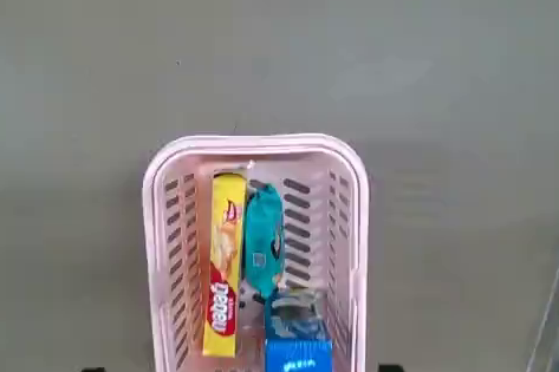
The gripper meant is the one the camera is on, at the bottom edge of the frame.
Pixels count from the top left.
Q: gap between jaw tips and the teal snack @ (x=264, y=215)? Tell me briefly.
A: About 35.5 centimeters from the teal snack @ (x=264, y=215).
